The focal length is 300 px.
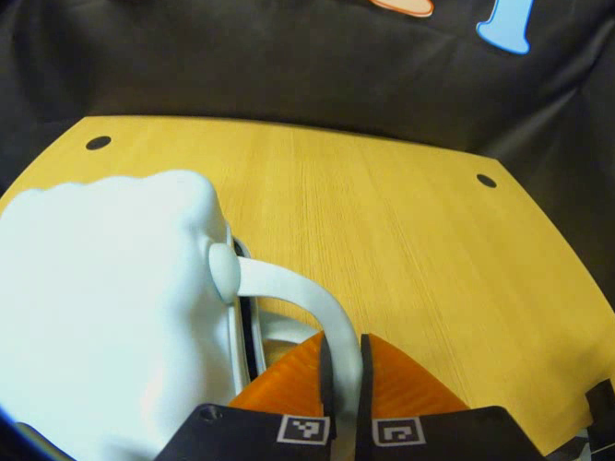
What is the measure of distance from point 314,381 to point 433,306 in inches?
10.92

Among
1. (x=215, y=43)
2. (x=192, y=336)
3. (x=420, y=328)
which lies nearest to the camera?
(x=192, y=336)

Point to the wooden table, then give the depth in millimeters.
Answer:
(429,241), 414 millimeters

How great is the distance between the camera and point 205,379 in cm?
10.7

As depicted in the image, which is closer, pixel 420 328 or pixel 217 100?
pixel 420 328

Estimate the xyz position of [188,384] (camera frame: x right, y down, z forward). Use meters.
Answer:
(-0.052, 0.072, 0.100)

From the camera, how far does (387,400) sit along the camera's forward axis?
82 mm

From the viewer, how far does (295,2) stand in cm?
36.4

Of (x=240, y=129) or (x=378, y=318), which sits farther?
(x=240, y=129)

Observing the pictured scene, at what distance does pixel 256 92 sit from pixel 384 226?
386mm

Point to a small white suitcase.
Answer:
(97, 314)

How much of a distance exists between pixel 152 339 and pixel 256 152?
45.8 cm

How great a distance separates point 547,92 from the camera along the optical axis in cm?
49.2

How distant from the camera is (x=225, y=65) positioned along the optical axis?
1.519 ft

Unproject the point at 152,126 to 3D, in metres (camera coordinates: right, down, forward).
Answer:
(-0.336, -0.238, 0.527)

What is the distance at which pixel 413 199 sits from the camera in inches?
19.08

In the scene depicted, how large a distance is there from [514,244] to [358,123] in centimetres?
42.8

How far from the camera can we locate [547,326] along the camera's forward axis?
0.311 m

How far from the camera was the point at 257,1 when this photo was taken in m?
0.355
